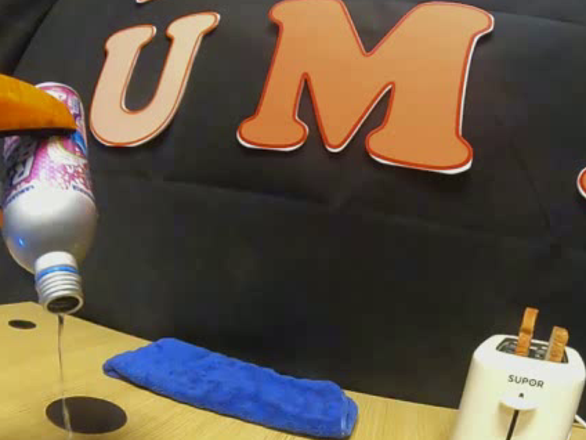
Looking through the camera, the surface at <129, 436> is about 0.39m away.
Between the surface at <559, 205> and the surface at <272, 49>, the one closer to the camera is the surface at <559, 205>.
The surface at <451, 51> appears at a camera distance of 0.56m.
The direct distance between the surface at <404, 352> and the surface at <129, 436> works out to 0.39m.
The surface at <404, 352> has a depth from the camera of 0.58m.
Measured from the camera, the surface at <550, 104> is 0.49m away.
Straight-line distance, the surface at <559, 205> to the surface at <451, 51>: 0.29m.
